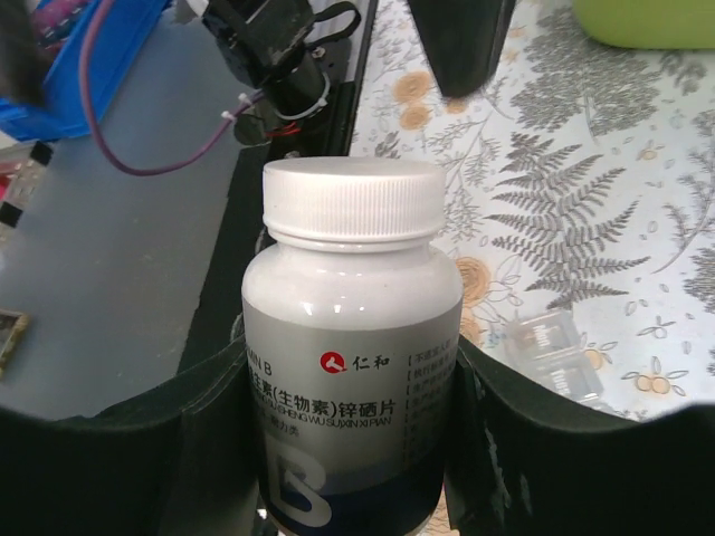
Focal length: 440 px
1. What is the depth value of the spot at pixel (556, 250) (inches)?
12.0 in
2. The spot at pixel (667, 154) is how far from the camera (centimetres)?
30.3 cm
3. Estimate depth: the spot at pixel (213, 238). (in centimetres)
44.3 cm
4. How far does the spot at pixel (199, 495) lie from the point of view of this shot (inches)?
3.0 in
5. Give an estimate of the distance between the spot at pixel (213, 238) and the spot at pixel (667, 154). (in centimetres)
39.1 cm
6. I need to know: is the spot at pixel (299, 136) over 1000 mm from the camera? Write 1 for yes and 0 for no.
0
